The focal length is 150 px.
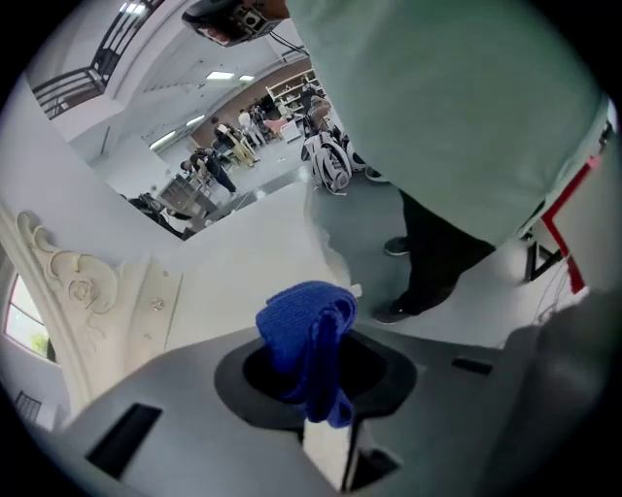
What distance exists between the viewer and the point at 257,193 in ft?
7.426

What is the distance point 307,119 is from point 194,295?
310.3 cm

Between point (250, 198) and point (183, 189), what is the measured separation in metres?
2.177

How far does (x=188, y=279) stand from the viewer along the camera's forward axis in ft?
0.832

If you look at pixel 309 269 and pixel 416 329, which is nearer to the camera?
pixel 309 269

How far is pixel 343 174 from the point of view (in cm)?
124.8

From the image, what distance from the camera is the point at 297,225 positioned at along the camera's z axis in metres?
0.195

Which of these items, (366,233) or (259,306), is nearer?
(259,306)

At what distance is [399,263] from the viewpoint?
81.8 centimetres

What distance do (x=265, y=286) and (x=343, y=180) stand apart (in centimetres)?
137.5

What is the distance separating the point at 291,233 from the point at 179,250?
415 millimetres

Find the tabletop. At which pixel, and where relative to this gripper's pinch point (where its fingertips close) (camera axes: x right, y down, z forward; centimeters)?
(243, 282), offset (-9.7, -0.7, 7.2)

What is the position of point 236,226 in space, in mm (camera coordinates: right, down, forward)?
(-143, -42, 264)

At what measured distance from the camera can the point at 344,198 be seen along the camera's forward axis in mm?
1288

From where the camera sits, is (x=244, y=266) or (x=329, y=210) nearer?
(x=244, y=266)

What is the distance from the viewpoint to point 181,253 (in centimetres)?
34.2

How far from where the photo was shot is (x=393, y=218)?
38.82 inches

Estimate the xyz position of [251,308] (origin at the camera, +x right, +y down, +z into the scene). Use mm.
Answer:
(-70, 70, 157)

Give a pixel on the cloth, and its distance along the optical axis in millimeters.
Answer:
[305, 334], 69 millimeters
